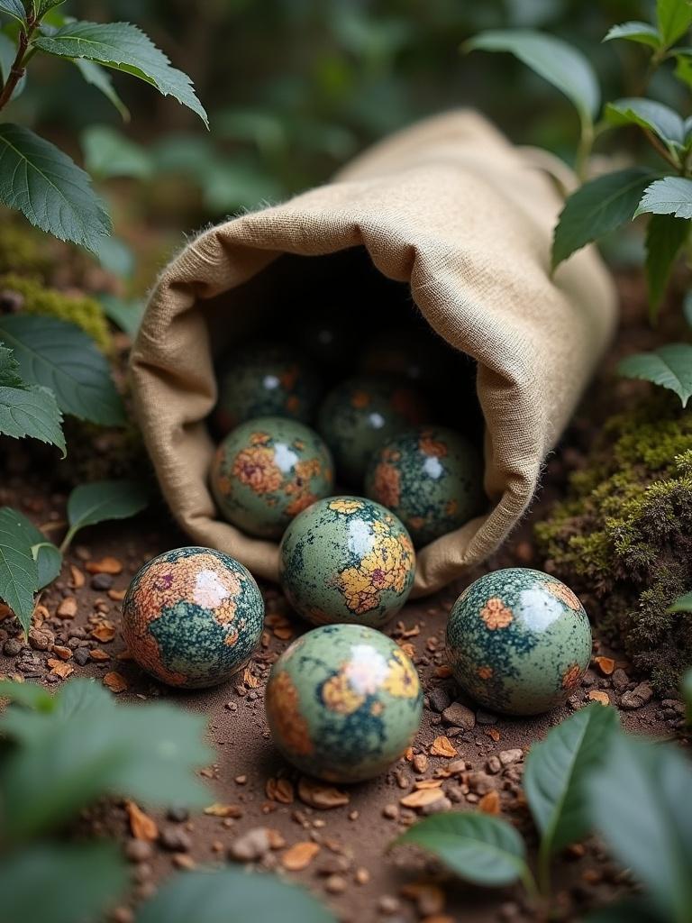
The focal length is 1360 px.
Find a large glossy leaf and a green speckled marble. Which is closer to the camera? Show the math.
Large glossy leaf: at (122, 55), depth ≈ 30.5 cm
Green speckled marble: at (342, 702), depth ≈ 27.5 cm
Compare the depths: 27.5 < 30.5
Answer: green speckled marble
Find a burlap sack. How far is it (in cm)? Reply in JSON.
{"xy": [457, 285], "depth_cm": 31.6}
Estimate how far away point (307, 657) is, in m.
0.282
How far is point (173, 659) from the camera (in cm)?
29.9
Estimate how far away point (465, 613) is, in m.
0.304
